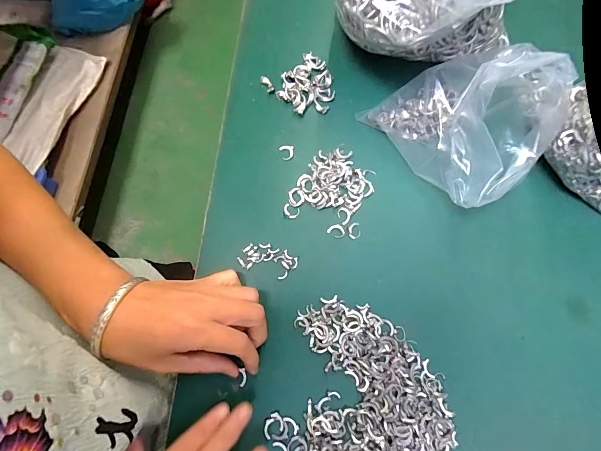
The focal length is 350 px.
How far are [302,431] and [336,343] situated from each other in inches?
2.73

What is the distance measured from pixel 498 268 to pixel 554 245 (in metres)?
0.052

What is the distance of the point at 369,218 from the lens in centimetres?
30.3

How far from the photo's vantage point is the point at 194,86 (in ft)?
4.066

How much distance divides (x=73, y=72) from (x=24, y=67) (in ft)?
0.360

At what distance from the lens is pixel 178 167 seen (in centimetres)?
114.0

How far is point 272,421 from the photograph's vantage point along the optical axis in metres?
0.265

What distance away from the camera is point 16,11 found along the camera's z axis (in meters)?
1.106

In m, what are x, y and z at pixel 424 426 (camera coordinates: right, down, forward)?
(0.091, 0.147, 0.256)

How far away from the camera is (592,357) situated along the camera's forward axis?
26.5 centimetres

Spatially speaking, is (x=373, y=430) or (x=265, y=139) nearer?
(x=373, y=430)

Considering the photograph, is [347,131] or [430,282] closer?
[430,282]

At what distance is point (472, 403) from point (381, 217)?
15.8 cm

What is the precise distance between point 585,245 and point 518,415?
0.485 feet

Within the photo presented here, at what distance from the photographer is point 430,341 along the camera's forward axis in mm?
277

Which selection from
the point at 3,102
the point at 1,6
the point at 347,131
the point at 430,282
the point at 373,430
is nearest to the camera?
the point at 373,430

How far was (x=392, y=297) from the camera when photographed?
0.940ft

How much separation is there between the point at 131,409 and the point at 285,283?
0.447 ft

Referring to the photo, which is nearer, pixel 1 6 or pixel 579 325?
pixel 579 325

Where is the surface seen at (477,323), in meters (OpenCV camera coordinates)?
(0.142, 0.078, 0.279)

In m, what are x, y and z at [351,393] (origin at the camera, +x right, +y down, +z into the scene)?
(0.040, 0.129, 0.267)

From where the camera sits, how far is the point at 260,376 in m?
0.276

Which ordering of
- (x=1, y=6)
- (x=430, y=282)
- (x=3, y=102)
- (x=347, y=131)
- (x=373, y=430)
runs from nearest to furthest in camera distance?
(x=373, y=430)
(x=430, y=282)
(x=347, y=131)
(x=3, y=102)
(x=1, y=6)
